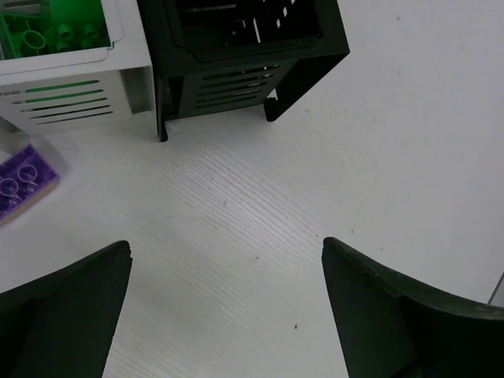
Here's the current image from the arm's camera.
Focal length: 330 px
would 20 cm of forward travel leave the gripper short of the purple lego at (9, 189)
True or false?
false
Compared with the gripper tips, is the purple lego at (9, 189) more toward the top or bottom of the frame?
top
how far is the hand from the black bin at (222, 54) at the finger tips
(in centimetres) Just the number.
9.6
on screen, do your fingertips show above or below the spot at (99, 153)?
below
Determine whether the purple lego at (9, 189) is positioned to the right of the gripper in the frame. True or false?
false
